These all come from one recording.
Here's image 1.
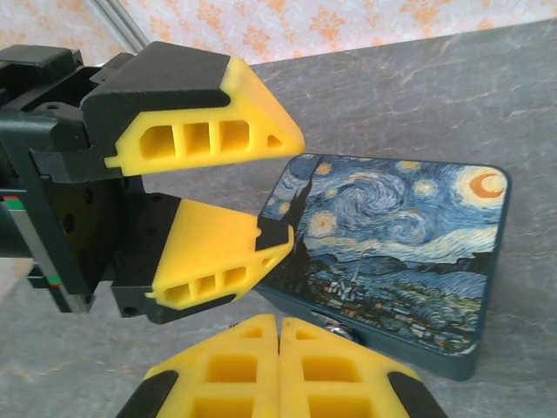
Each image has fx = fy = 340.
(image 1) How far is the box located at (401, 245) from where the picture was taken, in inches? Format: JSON {"result_in": 8.6}
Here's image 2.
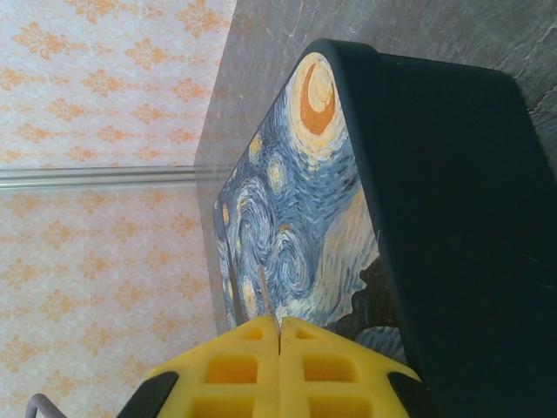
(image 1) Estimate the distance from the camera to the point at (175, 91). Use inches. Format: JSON {"result_in": 3.6}
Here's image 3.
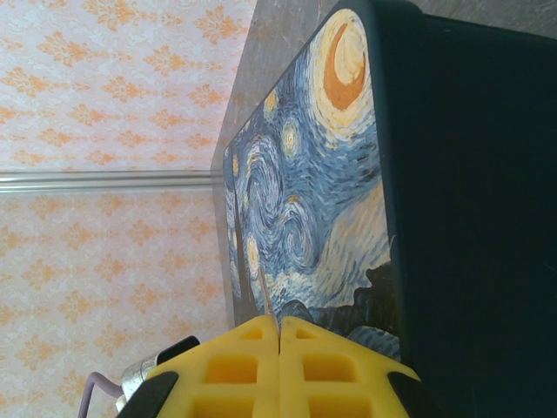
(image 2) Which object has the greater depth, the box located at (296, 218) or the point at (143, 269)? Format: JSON {"result": "point at (143, 269)"}
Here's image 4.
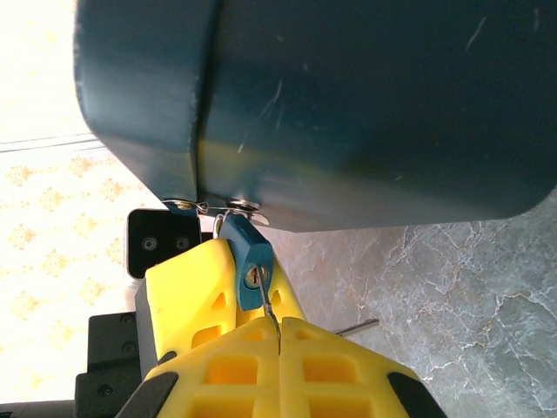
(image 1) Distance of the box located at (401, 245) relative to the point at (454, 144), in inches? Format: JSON {"result_in": 6.9}
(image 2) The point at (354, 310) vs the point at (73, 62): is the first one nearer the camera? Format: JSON {"result": true}
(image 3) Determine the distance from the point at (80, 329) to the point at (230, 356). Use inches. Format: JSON {"result_in": 28.0}
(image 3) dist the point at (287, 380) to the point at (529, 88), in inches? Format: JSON {"result_in": 3.9}
